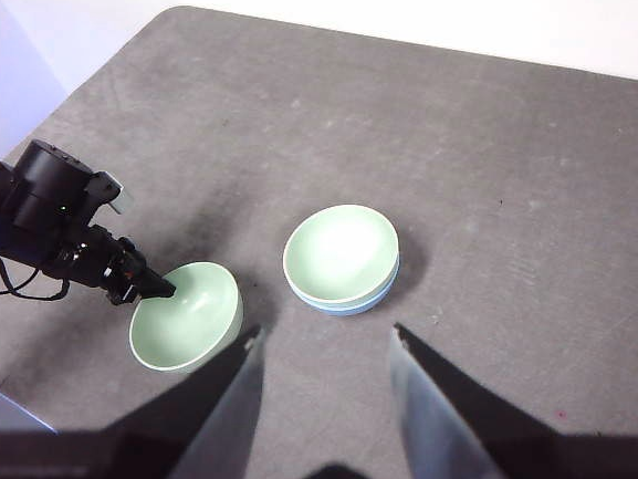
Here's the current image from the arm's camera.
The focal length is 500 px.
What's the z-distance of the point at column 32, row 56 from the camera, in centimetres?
137.8 cm from the camera.
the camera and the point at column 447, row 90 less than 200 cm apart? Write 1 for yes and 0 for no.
1
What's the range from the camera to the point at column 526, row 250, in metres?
It's about 0.597 m away.
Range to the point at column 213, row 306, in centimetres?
61.0 cm.
